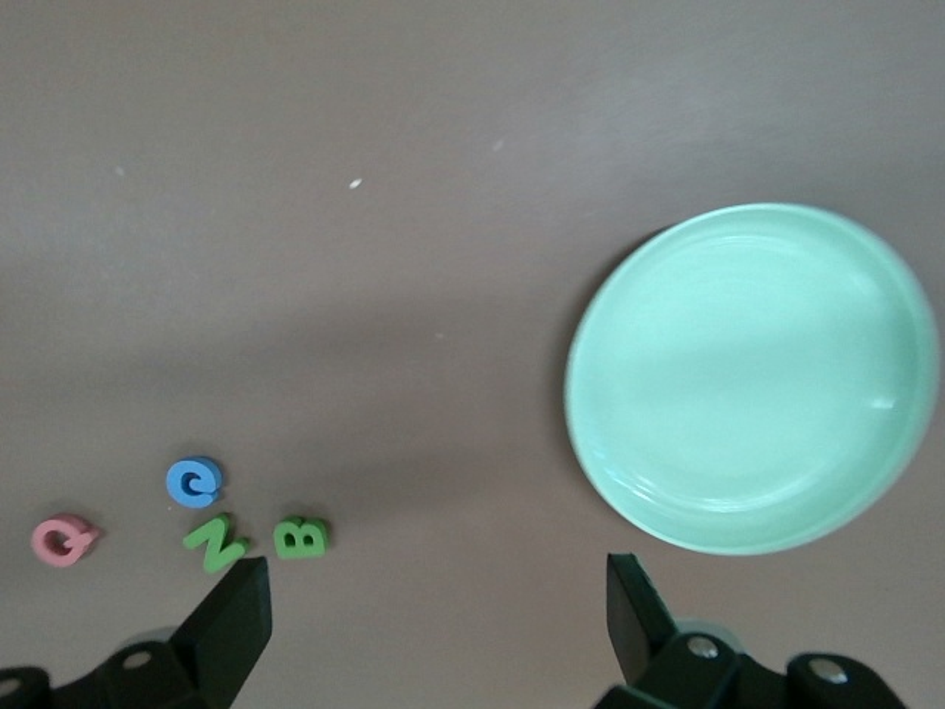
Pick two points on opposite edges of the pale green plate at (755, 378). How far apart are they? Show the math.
Physical size: about 20.0 cm
Edge pixels: (751, 204), (751, 554)
Size in the image = 554 - 204 = 350 px
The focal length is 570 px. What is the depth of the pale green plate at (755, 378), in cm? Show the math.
Depth = focal length * physical size / size in the image = 570 * 20.0 / 350 = 32.6 cm
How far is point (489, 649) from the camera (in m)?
0.38
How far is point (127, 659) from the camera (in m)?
0.10
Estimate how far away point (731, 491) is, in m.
0.34
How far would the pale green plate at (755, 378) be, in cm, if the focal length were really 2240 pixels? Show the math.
Depth = focal length * physical size / size in the image = 2240 * 20.0 / 350 = 128.0 cm
